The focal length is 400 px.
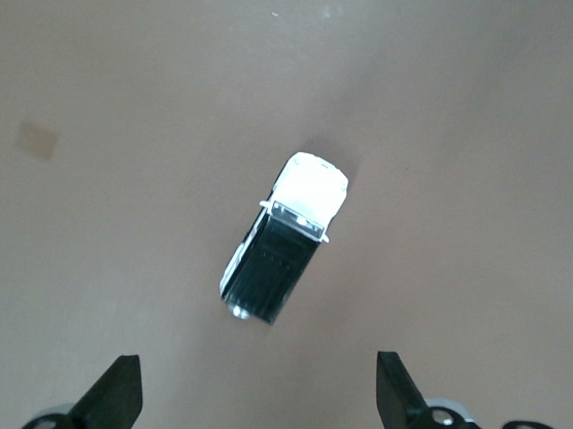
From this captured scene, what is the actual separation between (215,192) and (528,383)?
12.71 inches

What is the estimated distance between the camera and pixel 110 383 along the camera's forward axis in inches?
5.02

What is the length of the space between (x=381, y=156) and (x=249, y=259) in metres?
0.133

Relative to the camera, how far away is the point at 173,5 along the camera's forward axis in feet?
0.970

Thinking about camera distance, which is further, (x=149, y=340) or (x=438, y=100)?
(x=149, y=340)

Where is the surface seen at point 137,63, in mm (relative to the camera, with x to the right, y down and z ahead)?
(-113, -115, 301)

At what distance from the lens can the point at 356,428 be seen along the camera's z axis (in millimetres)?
357

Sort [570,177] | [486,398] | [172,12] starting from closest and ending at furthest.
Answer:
[172,12] < [570,177] < [486,398]

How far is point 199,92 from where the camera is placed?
307 millimetres

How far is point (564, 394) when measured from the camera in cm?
35.8

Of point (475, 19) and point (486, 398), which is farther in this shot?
point (486, 398)

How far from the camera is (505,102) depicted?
31.5 centimetres

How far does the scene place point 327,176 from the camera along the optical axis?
0.970 feet

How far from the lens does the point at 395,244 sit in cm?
33.1

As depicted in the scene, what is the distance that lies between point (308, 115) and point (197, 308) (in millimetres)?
182

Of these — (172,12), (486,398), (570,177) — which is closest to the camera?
(172,12)

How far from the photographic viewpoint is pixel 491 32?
1.004 feet

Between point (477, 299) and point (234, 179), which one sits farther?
point (477, 299)

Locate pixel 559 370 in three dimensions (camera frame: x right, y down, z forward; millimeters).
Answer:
(243, 140, 355)

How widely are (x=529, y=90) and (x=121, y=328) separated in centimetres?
38.5

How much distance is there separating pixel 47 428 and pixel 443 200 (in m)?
0.301

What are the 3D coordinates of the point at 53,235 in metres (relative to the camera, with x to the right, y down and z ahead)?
(-0.189, 0.017, 0.320)

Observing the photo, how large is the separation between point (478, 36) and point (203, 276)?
0.949ft
